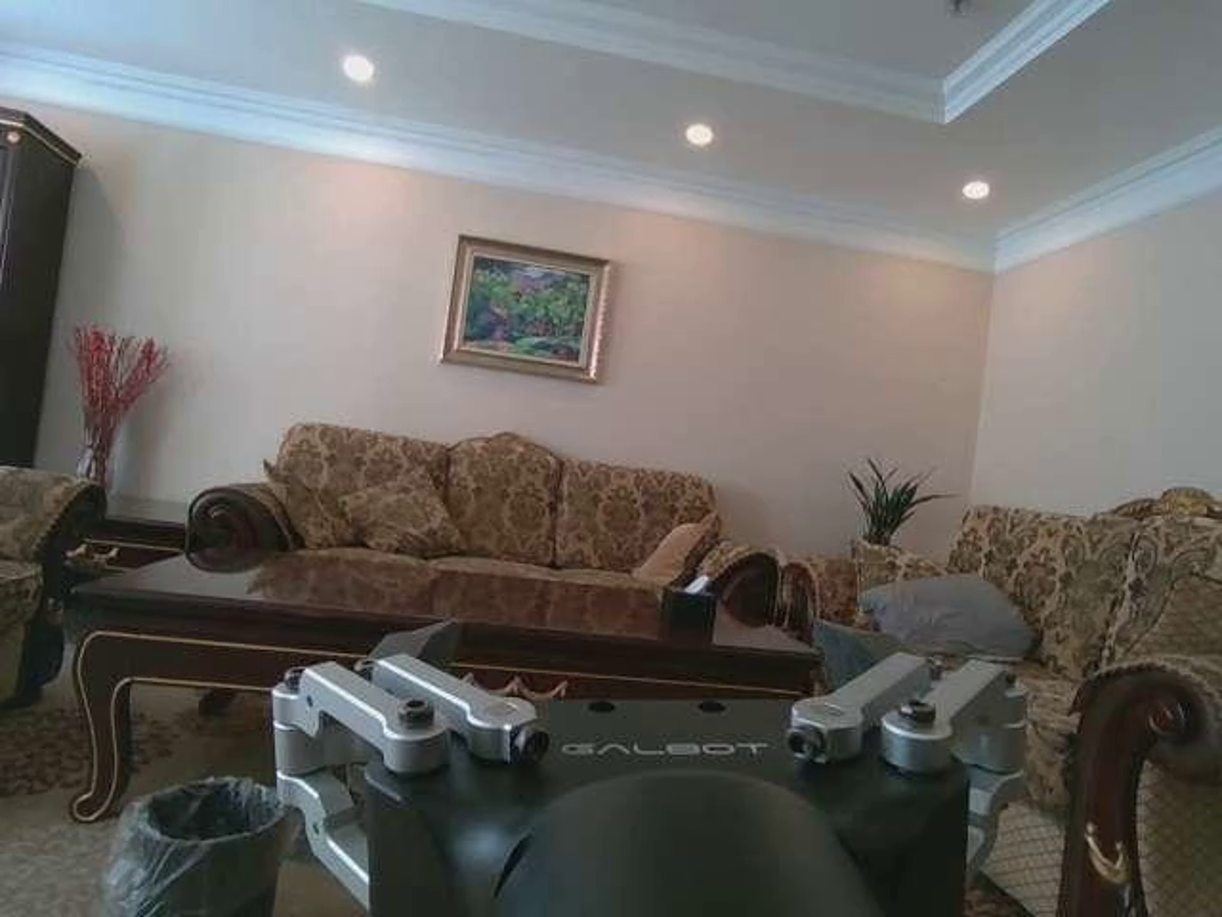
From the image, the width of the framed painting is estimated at 77.0 cm.
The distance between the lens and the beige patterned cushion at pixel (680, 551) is 318.2 cm.
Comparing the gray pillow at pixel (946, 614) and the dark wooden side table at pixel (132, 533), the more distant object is the dark wooden side table.
